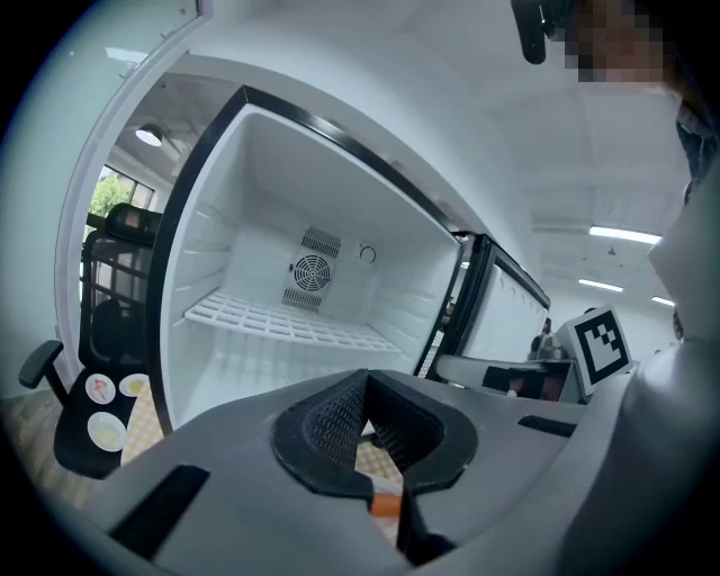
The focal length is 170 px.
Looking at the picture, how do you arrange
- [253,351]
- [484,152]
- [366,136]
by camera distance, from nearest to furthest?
1. [253,351]
2. [366,136]
3. [484,152]

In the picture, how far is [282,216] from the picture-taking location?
1.059ft

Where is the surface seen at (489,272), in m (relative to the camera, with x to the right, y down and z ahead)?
(0.221, -0.023, 0.258)

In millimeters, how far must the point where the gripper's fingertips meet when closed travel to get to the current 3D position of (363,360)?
324

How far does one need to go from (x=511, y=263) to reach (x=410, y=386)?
34.7 cm

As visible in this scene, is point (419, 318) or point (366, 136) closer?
point (419, 318)

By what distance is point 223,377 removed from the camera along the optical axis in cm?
25.5

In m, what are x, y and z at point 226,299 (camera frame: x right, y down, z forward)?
(-0.229, 0.024, 0.241)

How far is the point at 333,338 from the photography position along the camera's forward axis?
265 mm

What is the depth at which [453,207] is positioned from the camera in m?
1.61

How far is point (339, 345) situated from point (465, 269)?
26.3cm

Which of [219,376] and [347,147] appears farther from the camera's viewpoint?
[219,376]

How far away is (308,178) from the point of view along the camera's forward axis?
0.22m

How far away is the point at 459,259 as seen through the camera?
292mm

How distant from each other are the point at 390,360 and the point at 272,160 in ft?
1.32

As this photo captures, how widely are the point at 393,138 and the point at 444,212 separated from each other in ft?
4.03

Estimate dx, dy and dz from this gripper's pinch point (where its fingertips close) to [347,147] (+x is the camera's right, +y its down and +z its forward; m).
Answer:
(-0.026, -0.209, 0.051)

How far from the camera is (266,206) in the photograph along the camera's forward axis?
30.1 centimetres

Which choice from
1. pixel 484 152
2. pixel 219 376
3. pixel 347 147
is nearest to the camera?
pixel 347 147

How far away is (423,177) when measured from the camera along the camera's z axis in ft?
4.36

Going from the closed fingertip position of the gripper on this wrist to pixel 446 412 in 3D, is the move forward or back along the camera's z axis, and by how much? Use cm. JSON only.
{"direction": "back", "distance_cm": 5.5}

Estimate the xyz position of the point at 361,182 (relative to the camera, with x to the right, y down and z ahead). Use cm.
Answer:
(-0.2, -13.6, 20.4)

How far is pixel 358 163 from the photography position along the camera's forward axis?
17.3 centimetres

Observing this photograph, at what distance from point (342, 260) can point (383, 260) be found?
0.11 metres

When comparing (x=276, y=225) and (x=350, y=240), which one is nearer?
(x=276, y=225)

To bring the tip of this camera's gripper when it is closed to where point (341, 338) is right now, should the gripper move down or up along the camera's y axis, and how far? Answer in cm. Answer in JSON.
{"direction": "down", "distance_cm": 3.4}

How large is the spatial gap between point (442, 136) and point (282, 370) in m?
2.02
